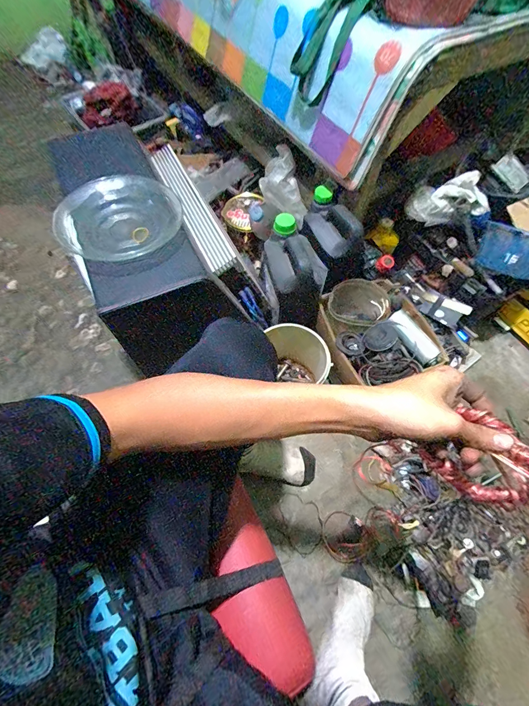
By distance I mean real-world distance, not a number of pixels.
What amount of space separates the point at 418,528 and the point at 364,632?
0.23m

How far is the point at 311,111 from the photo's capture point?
0.69m

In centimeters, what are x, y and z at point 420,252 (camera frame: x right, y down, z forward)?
(44.4, -28.6, 89.1)

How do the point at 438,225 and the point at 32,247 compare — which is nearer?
the point at 438,225

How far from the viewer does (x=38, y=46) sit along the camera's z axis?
1597 mm

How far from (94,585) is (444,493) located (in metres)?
0.70

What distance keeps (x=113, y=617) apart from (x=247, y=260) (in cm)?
93.7

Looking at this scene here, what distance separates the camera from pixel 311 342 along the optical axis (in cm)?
75.3

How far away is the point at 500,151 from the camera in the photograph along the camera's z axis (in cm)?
86.5

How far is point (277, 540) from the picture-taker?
69.9cm

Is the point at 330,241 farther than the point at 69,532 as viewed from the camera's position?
Yes

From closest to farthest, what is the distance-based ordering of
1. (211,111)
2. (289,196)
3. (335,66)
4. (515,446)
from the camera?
(515,446)
(335,66)
(289,196)
(211,111)

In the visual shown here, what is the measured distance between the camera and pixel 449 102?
0.65 meters

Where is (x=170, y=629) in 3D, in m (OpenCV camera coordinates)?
(-0.110, 0.325, 0.374)

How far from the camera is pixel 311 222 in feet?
2.59

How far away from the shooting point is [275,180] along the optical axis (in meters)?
0.85

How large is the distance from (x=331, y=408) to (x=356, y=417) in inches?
0.88

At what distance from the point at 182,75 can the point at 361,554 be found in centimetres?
155.2

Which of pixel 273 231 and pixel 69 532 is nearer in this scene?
pixel 69 532

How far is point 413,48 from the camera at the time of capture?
517mm

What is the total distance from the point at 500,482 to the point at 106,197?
72.0 centimetres

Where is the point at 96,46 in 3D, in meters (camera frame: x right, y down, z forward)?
(-0.748, -1.370, 1.434)

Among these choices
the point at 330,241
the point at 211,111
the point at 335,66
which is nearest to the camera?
the point at 335,66
